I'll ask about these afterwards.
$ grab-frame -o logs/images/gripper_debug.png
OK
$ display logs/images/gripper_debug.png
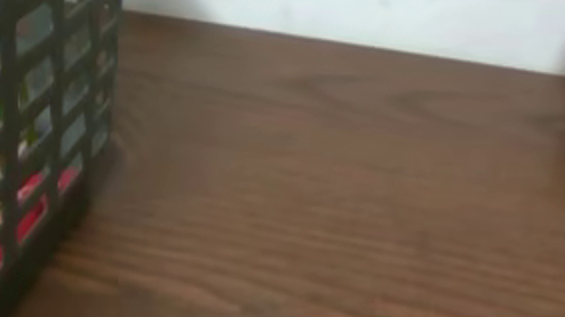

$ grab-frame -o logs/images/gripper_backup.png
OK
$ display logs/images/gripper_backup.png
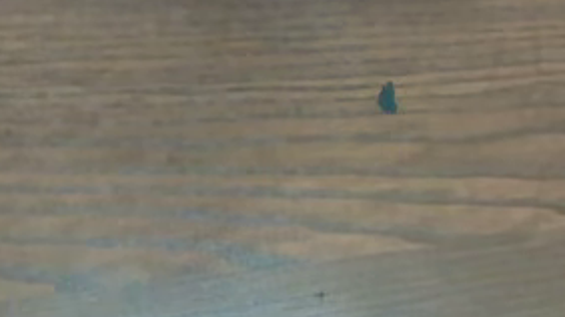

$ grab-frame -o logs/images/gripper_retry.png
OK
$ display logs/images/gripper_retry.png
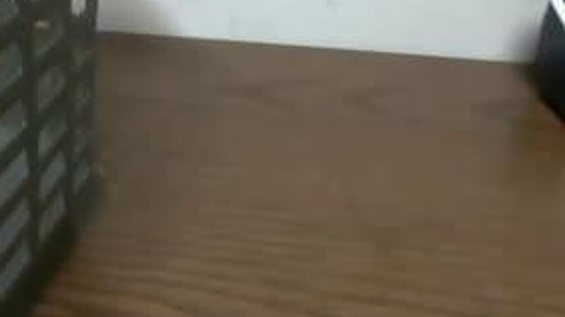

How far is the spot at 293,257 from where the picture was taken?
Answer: 36.8 cm
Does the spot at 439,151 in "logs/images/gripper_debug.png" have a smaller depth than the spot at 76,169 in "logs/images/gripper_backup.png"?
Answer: no
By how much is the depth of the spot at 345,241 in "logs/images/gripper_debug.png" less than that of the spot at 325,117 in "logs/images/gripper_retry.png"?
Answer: 13.5 cm
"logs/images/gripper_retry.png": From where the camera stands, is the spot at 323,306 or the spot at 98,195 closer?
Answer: the spot at 323,306
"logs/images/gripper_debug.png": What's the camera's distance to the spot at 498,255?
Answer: 37.4 cm
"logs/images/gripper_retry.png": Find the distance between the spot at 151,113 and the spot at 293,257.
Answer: 18.8 cm
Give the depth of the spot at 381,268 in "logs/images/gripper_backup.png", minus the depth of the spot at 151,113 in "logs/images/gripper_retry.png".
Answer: -16.3 cm
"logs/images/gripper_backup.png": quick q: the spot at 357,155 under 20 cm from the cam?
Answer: no
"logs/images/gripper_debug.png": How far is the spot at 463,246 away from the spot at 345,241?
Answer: 7.0 cm
